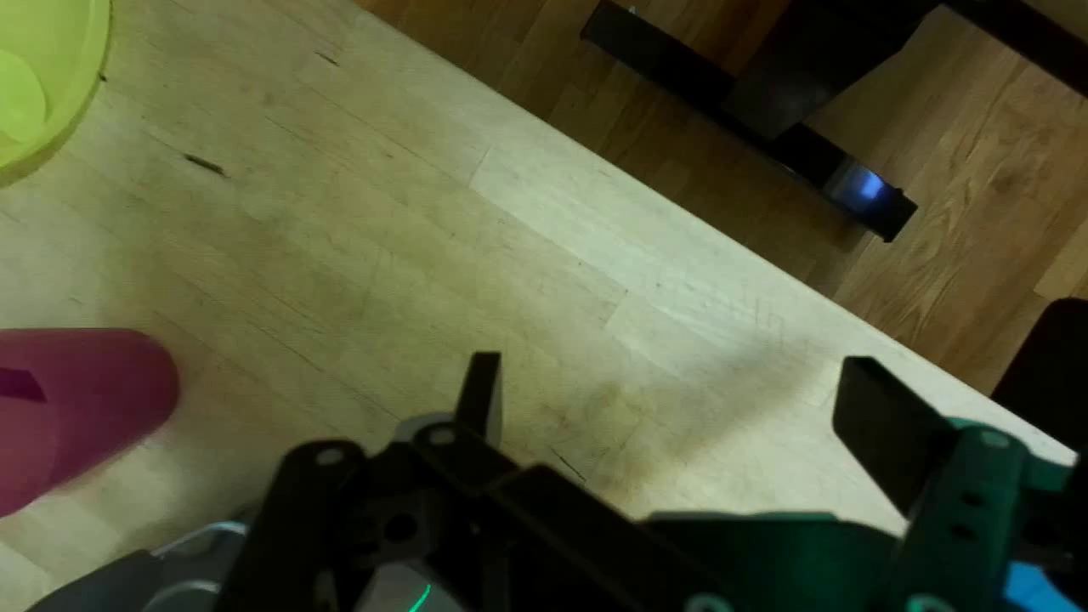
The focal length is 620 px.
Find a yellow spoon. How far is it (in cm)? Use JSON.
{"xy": [20, 87], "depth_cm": 30.4}
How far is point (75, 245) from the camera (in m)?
0.323
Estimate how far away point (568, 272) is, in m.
0.297
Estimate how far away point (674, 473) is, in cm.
30.3
